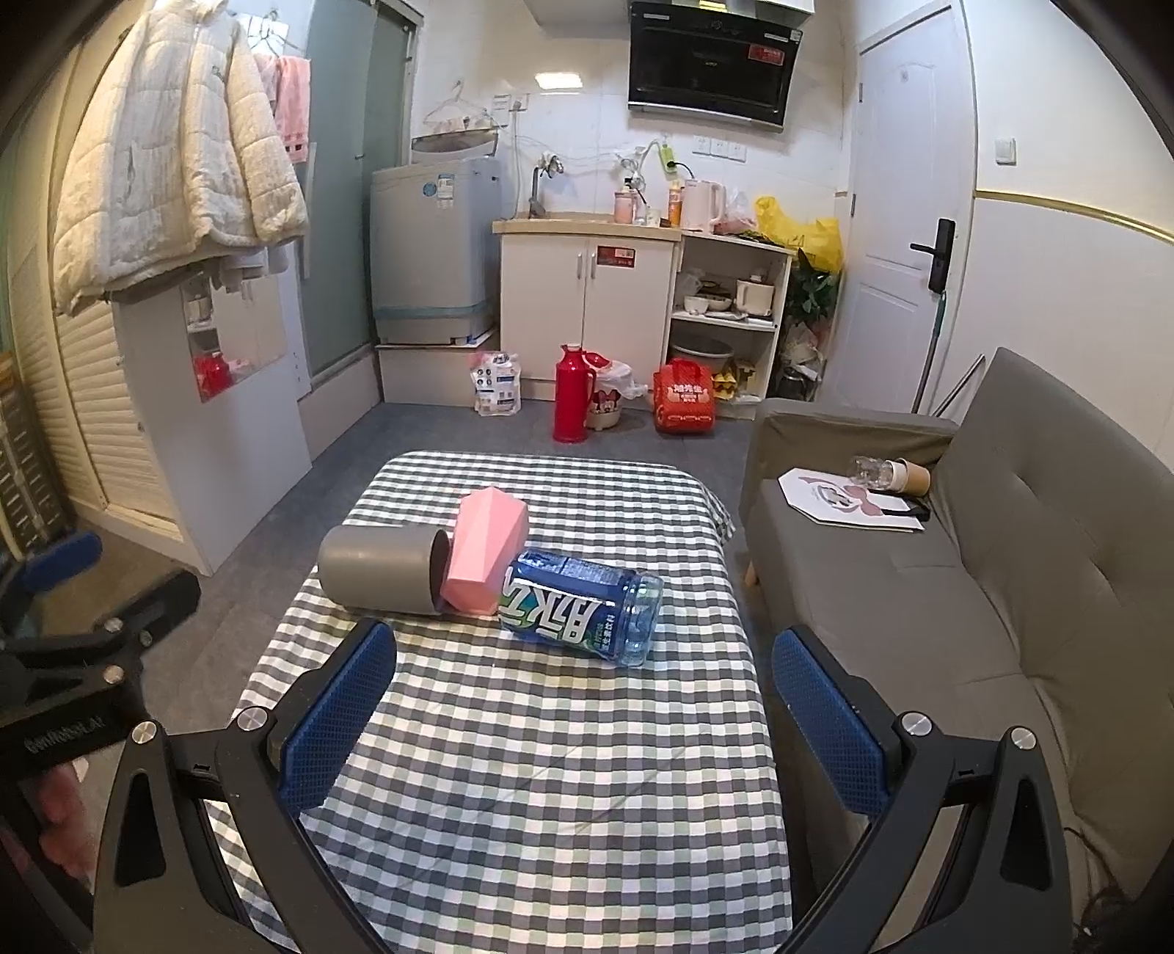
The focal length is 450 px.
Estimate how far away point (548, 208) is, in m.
1.855
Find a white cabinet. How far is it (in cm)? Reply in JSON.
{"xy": [213, 410], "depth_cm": 92.9}
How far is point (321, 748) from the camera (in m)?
0.066
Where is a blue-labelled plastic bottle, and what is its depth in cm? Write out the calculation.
Position in the image: (579, 605)
Opposite edges: (501, 590), (655, 624)
Apparent size = √((655 − 501)² + (624 − 590)²) = 158 px
Physical size ≈ 11.0 cm
Depth = focal length × physical size ÷ apparent size = 450 × 11.0 ÷ 158 = 31.3 cm
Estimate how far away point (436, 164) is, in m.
1.349
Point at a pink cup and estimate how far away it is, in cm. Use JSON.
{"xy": [483, 551], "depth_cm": 34.9}
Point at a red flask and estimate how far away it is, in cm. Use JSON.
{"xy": [569, 392], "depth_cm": 158.8}
